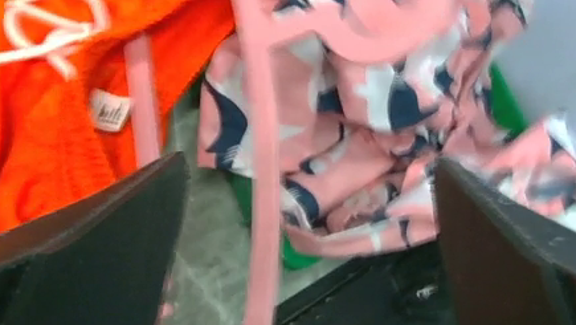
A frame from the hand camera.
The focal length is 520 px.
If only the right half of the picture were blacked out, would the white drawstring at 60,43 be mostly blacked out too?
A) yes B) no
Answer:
B
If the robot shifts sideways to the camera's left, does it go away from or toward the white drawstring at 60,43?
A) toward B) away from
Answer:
A
